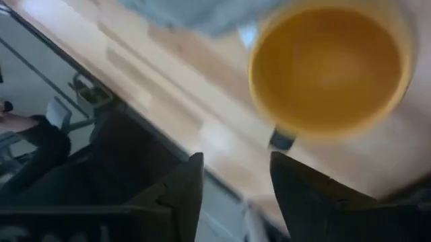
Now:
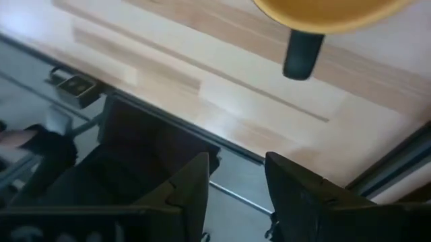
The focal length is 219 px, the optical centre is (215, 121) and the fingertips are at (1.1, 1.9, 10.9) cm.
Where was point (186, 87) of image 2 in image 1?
[190, 121]
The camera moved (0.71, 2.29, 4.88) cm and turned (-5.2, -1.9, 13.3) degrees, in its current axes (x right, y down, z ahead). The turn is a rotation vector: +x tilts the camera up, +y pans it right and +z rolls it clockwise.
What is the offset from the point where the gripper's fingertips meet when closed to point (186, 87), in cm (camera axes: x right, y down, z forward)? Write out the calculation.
Match in image 1: (190, 121)
Lens distortion: small
Without the rotation = (190, 121) rotated by (5.2, 1.9, -13.3) degrees = (196, 106)
Disparity in y = 106 − 87 = 19 px
Pixels from centre = 106 − 121 = -15 px
Depth = (focal length × move down − pixels from centre × move ahead) / disparity = (219 × 2.29 − (-15) × 4.88) / 19 = (501.51 − (-73.2)) / 19 = 574.71 / 19 = 30.2 cm
Right of the camera = (x − centre x) × depth / focal length = (186 − 215) × 30.2 / 219 = -4.0 cm
Down from the camera = (y − centre y) × depth / focal length = (87 − 121) × 30.2 / 219 = -4.7 cm
Offset = (right, down, depth) − fingertips = (-4.0, -4.7, 30.2) − (1.1, 1.9, 10.9) = (-5.1, -6.6, 19.3) cm
Between the fingers? no
